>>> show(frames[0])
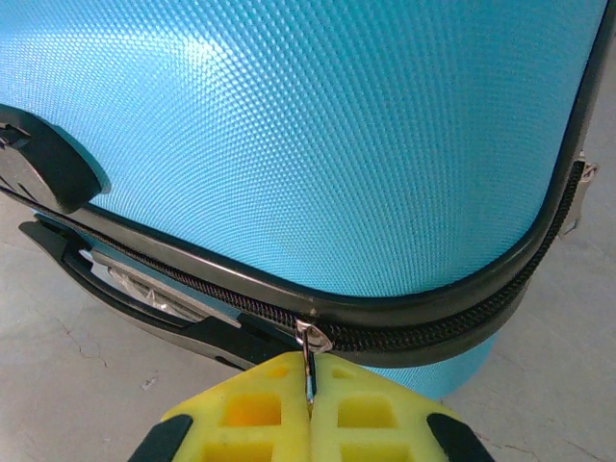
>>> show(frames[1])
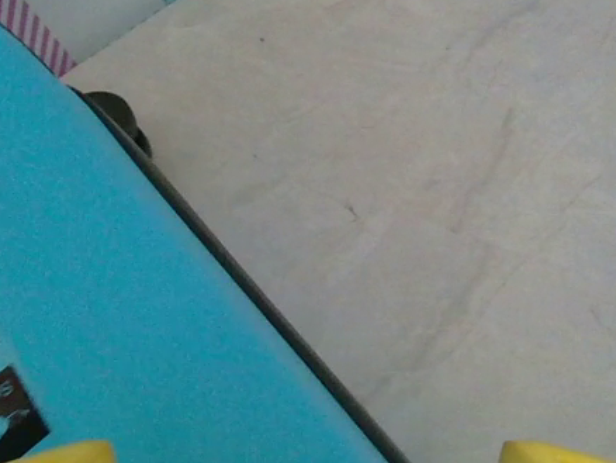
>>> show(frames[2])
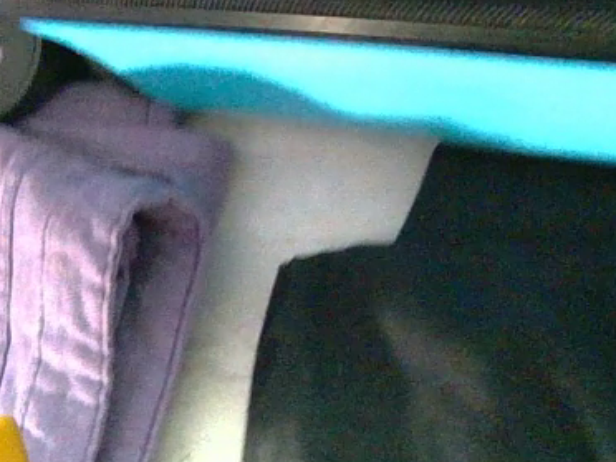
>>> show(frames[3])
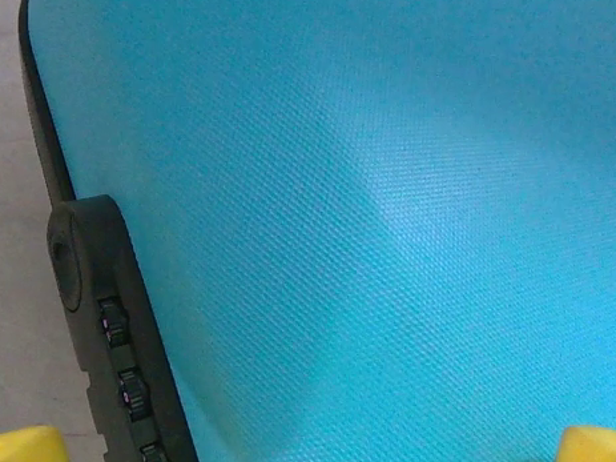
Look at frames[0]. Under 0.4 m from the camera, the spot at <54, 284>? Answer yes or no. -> yes
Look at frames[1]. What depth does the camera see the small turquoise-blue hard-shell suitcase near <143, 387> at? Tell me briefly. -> The distance from the camera to the small turquoise-blue hard-shell suitcase near <143, 387> is 0.123 m.
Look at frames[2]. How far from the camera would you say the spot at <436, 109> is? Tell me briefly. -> Seen from the camera, the spot at <436, 109> lies at a depth of 0.192 m.
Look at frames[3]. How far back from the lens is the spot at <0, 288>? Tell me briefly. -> The range from the camera to the spot at <0, 288> is 0.249 m.
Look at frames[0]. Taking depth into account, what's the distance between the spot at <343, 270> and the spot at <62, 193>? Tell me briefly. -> The distance separating the spot at <343, 270> and the spot at <62, 193> is roughly 0.080 m.
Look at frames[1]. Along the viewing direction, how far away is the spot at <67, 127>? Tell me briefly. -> The spot at <67, 127> lies at roughly 0.160 m from the camera.
